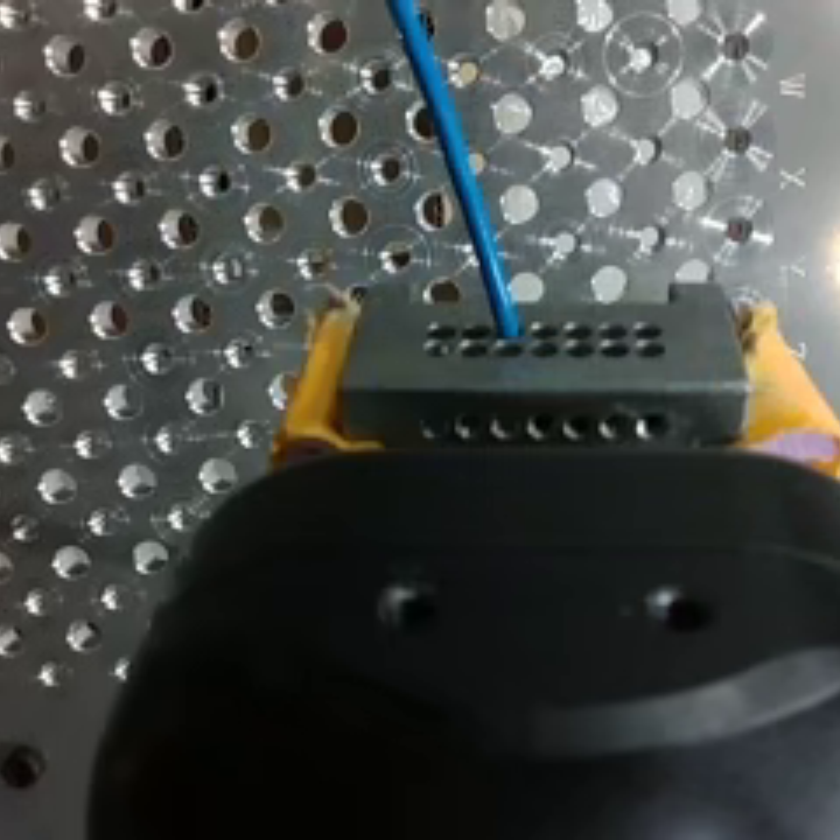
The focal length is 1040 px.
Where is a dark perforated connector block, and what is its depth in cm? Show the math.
Location: (621, 372)
Opposite edges: (347, 369), (743, 365)
Apparent size = √((743 − 347)² + (369 − 365)²) = 396 px
Real size ≈ 4.6 cm
Distance from the camera = focal length × real size ÷ apparent size = 1040 × 4.6 ÷ 396 = 12.1 cm
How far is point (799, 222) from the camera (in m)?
0.244
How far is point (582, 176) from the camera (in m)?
0.242
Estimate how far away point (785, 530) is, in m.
0.084
